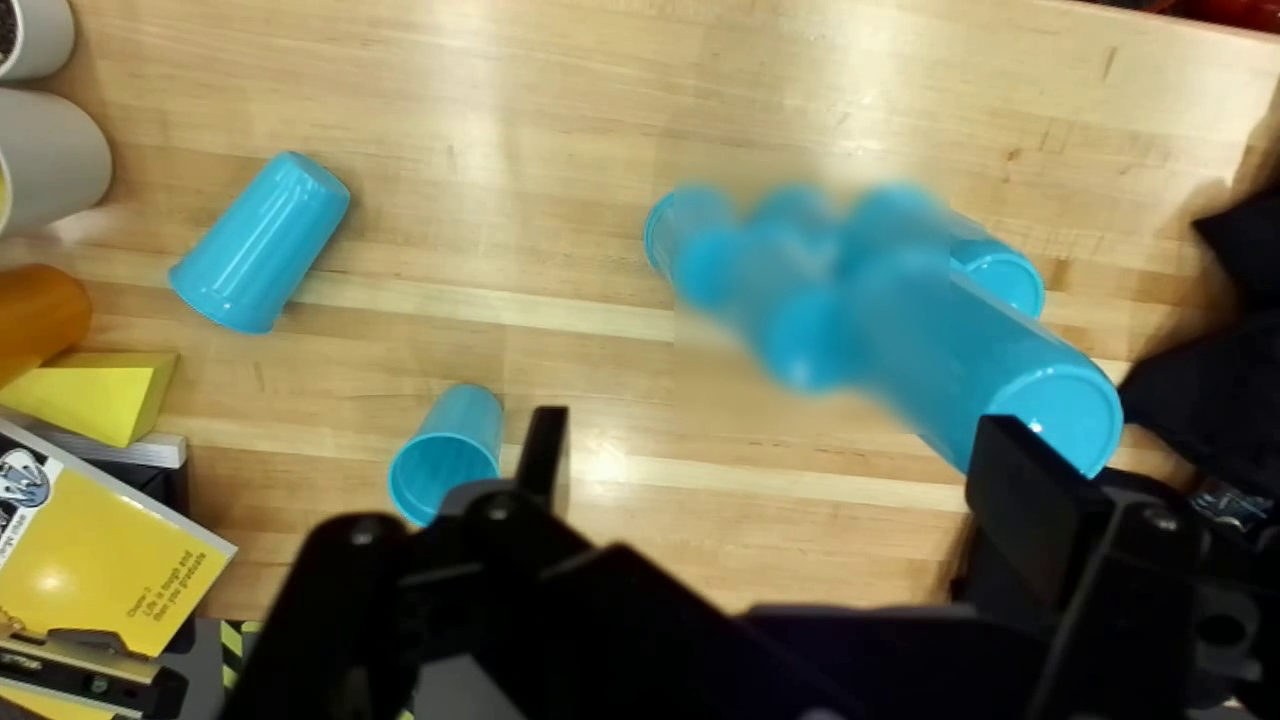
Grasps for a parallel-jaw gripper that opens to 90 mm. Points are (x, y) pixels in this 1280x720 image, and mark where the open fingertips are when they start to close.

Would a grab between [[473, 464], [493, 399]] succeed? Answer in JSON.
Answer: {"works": true}

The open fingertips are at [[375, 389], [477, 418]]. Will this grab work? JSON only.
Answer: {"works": false, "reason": "finger_hits_object"}

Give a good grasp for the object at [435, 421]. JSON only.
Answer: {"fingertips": [[414, 427], [505, 424]]}

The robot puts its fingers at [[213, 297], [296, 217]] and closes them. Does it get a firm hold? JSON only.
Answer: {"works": false, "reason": "slips"}

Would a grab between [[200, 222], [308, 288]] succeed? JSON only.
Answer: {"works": true}

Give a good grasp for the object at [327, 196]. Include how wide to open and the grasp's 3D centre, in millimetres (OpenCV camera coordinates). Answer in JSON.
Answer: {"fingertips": [[216, 199], [323, 276]], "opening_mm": 84, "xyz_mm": [-256, -84, 509]}

